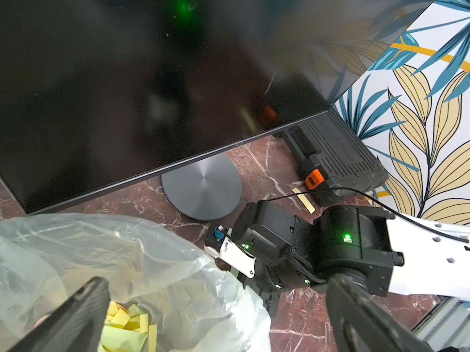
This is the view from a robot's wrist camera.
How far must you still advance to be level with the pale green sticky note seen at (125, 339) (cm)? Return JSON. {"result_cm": 10.1}
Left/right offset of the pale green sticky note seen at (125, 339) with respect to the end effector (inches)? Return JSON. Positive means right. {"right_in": -4.7}
